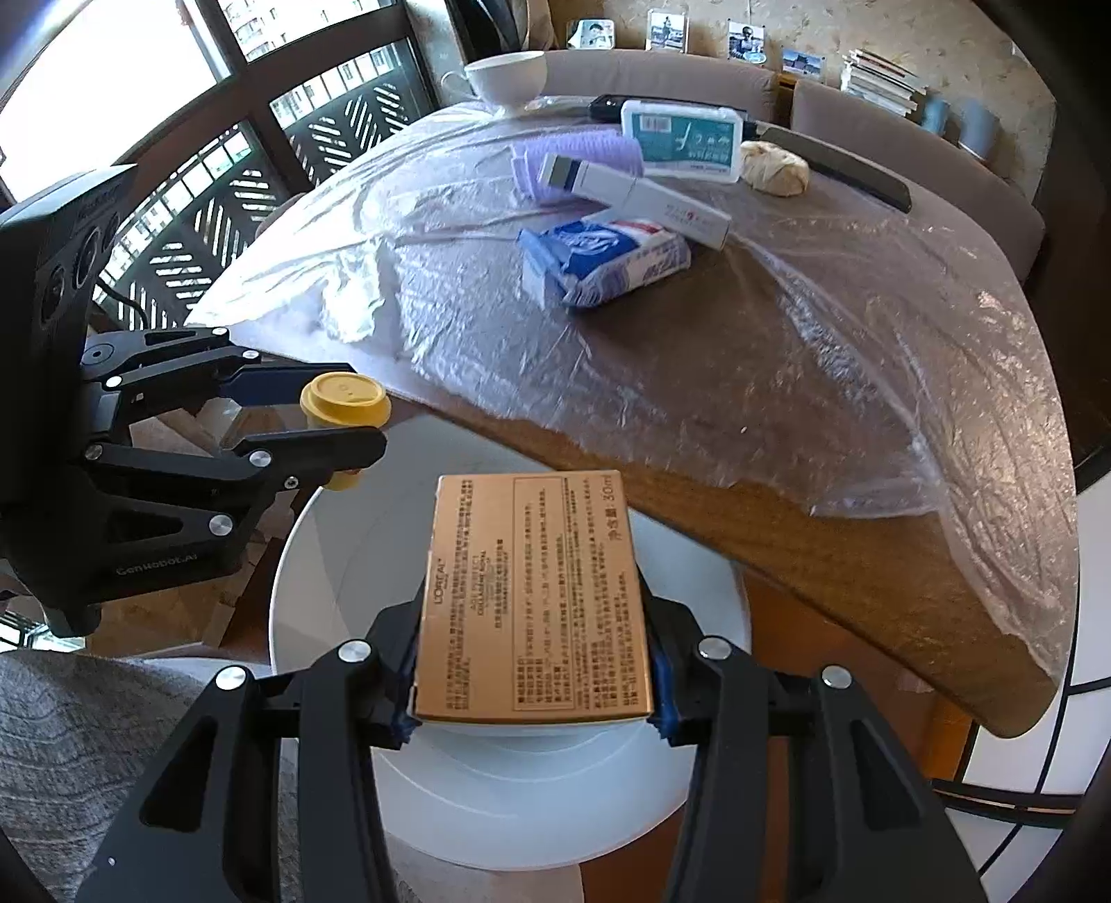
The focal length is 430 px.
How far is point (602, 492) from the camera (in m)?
0.104
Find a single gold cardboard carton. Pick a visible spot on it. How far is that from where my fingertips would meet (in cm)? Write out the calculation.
Where the fingertips would meet: at (541, 585), depth ≈ 12.9 cm
Single gold cardboard carton: at (532, 590), depth ≈ 8.7 cm
Ahead = object depth - fingertip depth = 8.7 - 12.9 = -4.2 cm
Right of the fingertips ≈ -0.2 cm
Down from the fingertips ≈ -1.1 cm
Distance = sqrt(ahead^2 + right^2 + down^2) = sqrt((-4.2)^2 + (-0.2)^2 + (-1.1)^2) = 4.3 cm
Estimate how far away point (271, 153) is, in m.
0.774
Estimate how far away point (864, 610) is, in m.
0.112
